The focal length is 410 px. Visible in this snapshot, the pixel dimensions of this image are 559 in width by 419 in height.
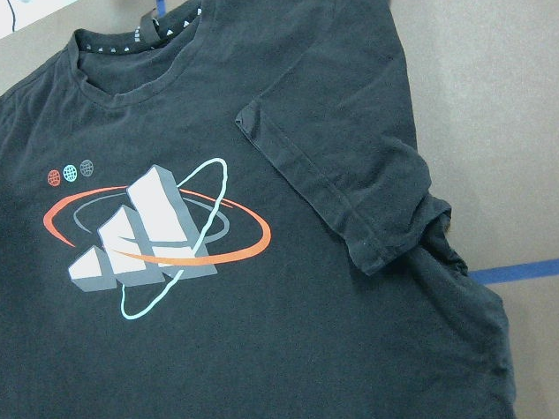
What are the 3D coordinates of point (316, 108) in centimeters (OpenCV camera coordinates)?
(3.1, -8.4, 34.0)

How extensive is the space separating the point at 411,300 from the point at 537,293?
77 mm

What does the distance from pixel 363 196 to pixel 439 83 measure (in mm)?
109

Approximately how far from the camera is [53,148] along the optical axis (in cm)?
45.0

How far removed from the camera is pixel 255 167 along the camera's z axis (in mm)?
355

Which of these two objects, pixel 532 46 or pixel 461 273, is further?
pixel 532 46

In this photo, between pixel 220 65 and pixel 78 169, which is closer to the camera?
pixel 220 65

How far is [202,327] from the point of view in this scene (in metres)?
0.337

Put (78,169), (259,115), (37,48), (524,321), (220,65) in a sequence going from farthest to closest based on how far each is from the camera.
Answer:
(37,48)
(78,169)
(220,65)
(259,115)
(524,321)

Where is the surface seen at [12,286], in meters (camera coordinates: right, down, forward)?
(-0.280, 0.081, 0.428)

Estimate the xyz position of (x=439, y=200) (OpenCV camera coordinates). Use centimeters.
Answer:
(10.7, -0.6, 27.4)

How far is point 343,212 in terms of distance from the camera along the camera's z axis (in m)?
0.302

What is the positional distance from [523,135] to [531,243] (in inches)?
2.97

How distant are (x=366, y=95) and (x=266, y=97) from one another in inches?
3.57

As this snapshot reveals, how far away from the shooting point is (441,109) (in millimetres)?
308

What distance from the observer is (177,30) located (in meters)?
0.427

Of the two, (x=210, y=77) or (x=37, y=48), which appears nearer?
(x=210, y=77)

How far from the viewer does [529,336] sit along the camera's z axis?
10.01 inches

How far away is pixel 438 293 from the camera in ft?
0.892

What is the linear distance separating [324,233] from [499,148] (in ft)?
0.453

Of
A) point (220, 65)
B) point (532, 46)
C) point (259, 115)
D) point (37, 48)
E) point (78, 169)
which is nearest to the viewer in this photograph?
point (532, 46)

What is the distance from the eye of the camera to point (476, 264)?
0.275m

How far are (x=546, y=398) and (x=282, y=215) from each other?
0.212 metres
